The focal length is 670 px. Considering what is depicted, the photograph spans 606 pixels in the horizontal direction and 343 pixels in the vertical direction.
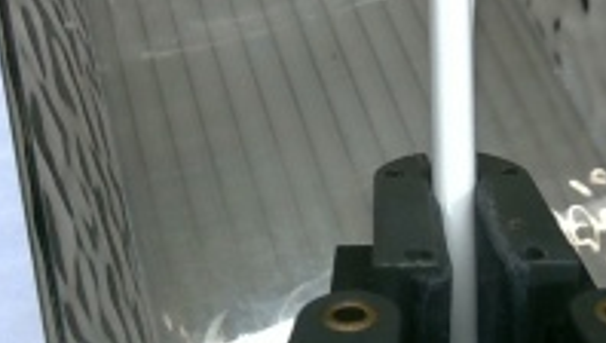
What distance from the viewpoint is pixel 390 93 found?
0.22 metres

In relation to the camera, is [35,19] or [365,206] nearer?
[35,19]

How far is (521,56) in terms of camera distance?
0.22 m

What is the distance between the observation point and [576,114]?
212 millimetres

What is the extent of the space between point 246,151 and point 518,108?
0.09m

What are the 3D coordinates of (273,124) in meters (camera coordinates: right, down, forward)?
(-0.009, -0.015, 0.217)

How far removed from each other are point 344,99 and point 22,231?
4.15 inches

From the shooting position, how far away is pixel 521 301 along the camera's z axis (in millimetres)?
73

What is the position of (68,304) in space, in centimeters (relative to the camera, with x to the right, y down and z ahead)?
(-4.2, 2.4, 12.6)

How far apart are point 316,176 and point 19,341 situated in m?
0.10

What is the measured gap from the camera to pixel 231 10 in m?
0.24

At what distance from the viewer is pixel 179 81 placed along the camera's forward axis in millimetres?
226

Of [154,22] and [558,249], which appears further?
[154,22]

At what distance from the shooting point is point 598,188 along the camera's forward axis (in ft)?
0.66

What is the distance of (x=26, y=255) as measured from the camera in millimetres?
208

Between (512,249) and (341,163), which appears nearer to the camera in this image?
(512,249)
